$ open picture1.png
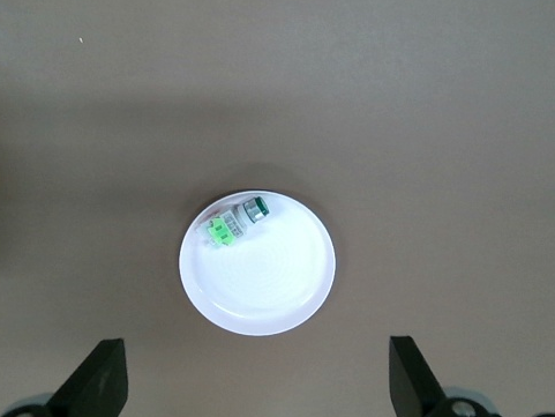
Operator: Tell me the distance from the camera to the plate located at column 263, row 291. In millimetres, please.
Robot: ~559 millimetres.
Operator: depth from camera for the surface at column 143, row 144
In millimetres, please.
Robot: ~509 millimetres.
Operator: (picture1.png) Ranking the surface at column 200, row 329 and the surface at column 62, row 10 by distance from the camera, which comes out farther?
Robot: The surface at column 200, row 329.
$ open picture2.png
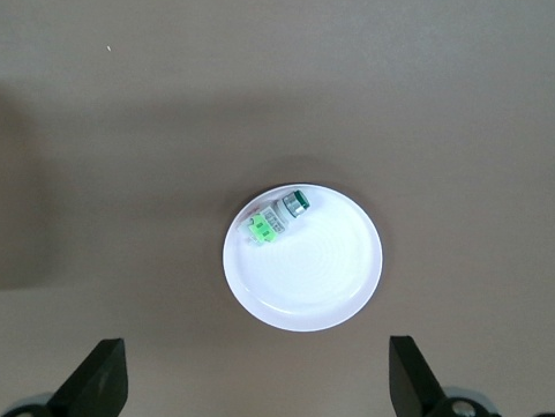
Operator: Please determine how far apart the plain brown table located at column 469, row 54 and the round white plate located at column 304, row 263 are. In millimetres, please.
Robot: ~295 millimetres.
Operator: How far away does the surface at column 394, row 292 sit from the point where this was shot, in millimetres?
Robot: ~544 millimetres.
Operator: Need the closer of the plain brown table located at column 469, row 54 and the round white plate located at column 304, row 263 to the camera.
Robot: The plain brown table.
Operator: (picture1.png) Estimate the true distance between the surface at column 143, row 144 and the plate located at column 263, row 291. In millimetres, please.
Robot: ~227 millimetres.
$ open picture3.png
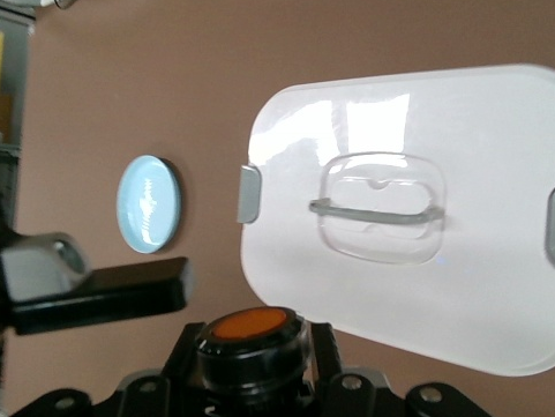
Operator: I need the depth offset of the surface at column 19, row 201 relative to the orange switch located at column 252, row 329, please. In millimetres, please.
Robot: ~1114 millimetres.
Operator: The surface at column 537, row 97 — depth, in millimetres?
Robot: ~317 millimetres.
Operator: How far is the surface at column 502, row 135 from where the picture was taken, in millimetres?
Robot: ~332 millimetres.
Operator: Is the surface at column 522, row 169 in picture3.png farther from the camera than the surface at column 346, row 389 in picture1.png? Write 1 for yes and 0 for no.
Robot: 0
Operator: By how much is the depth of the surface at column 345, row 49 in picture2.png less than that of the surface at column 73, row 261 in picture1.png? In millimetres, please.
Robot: 88 millimetres.
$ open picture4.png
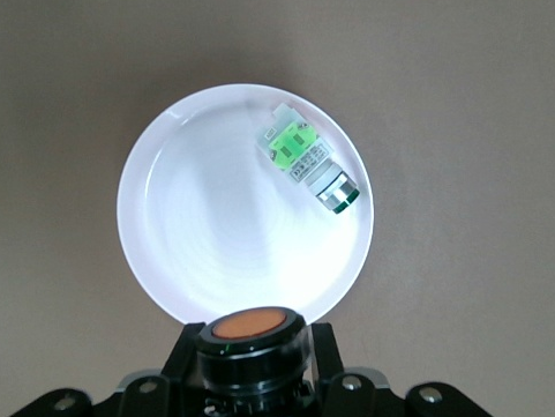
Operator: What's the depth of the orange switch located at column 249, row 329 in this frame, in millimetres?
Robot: ~134 millimetres.
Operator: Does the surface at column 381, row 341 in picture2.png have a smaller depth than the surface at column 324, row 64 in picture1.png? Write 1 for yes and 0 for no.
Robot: 0
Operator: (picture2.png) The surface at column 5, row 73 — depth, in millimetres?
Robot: ~494 millimetres.
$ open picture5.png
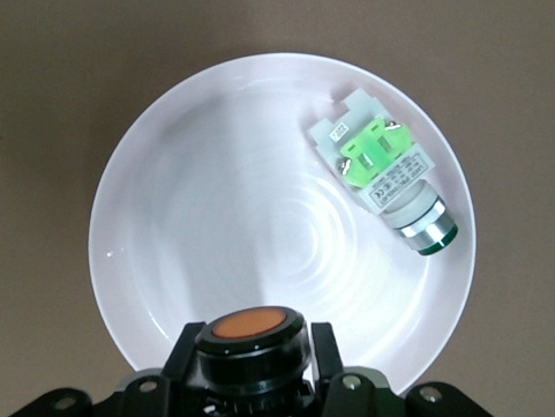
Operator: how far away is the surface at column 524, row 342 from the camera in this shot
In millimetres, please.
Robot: ~247 millimetres.
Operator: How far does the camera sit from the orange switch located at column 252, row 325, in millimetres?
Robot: ~136 millimetres.
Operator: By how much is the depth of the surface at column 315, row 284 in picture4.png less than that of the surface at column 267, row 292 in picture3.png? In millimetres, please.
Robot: 142 millimetres.
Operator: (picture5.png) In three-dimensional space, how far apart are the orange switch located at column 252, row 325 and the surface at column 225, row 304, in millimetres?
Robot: ~99 millimetres.
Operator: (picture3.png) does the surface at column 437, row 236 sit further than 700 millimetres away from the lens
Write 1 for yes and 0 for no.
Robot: 0
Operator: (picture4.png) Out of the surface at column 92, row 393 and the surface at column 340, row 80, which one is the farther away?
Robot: The surface at column 92, row 393.
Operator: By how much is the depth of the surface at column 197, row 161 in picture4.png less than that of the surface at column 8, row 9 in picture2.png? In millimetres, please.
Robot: 142 millimetres.
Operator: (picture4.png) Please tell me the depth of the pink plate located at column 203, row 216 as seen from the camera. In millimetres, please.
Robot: ~337 millimetres.
